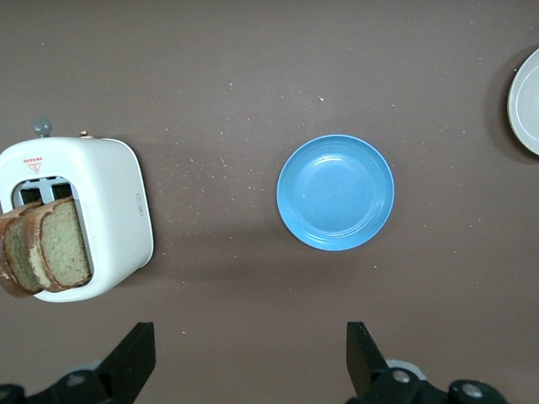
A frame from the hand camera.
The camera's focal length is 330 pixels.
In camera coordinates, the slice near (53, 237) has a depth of 378 millimetres.
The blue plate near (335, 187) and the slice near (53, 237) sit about 416 millimetres from each other.
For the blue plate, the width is 196 millimetres.
